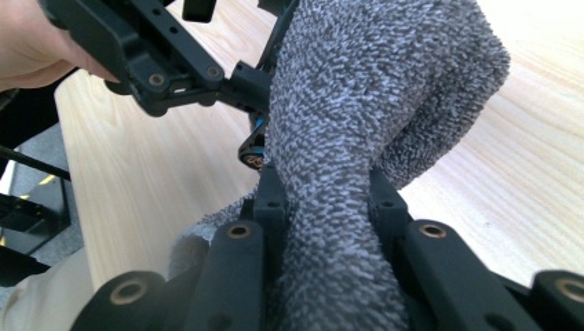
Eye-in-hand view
Seen from the camera, the table seen at <524, 179> lies at a depth of 20.1 centimeters.
From the viewpoint of this photo, the spot at pixel <530, 195> is 19.6 centimeters away.
In this image, the depth of the spot at pixel <327, 246> is roughly 6.8 centimeters.
The cloth seen at <351, 138> has a depth from the camera of 8.1 centimeters.
The spot at pixel <422, 35> is at a depth of 8.3 centimeters.
The spot at pixel <218, 189> appears at a camera distance of 27.5 centimeters.
From where the picture was taken, the spot at pixel <554, 112> is about 21.5 centimeters away.
The Euclidean distance from the cloth seen at <351, 138> to the table seen at <524, 179> measures 18.6 centimeters.
